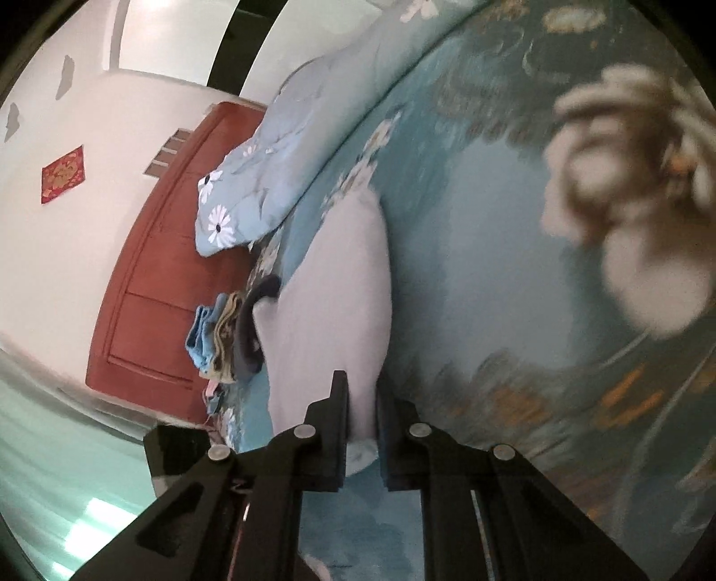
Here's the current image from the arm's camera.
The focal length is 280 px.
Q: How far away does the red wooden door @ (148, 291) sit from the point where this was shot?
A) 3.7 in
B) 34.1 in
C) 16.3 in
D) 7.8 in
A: B
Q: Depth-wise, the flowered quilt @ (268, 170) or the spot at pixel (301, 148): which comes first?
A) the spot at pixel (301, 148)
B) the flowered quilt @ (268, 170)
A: A
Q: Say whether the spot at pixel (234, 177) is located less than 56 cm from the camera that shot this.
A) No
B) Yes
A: A
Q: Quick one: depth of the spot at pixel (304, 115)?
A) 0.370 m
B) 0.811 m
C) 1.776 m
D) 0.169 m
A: B
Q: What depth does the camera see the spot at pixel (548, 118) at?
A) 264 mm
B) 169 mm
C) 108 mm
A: C
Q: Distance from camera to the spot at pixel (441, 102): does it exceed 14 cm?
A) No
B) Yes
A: B
